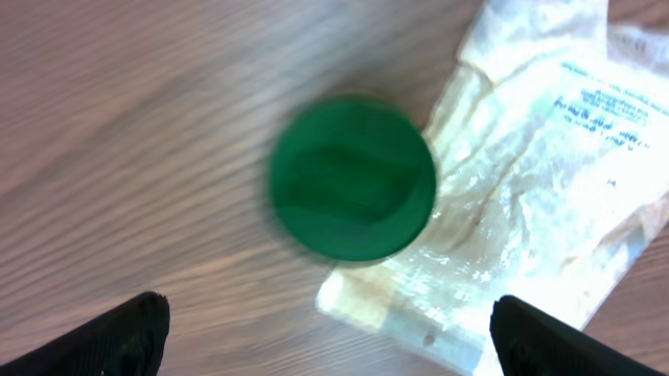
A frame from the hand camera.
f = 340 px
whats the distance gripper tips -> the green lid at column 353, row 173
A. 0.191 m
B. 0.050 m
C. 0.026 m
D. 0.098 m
B
